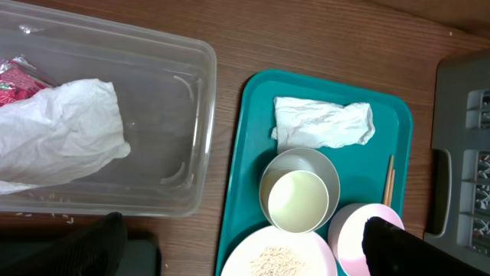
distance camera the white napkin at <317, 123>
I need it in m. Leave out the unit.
0.386
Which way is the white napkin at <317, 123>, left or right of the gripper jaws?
right
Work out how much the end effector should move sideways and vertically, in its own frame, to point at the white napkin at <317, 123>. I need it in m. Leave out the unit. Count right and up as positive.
0.110, -0.077
